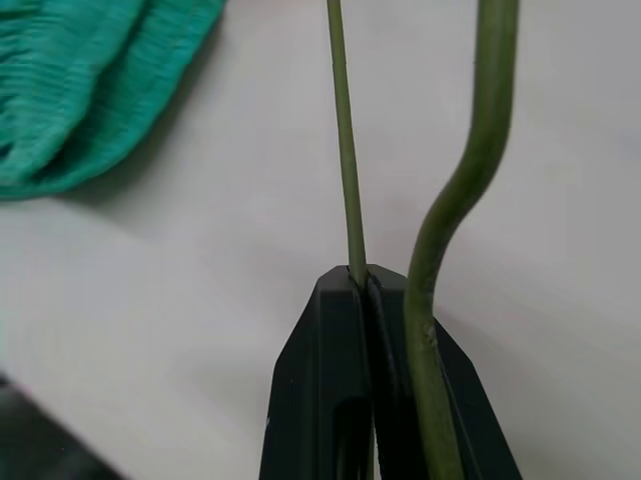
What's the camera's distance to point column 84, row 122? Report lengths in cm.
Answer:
Approximately 14.3 cm.
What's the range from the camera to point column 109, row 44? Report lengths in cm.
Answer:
Approximately 14.8 cm.
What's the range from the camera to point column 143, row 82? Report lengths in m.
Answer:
Approximately 0.150 m.
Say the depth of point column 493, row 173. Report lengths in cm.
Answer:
Approximately 5.3 cm.
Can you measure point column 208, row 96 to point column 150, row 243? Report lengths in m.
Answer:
Approximately 0.060 m.
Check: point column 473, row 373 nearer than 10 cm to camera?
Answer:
Yes.
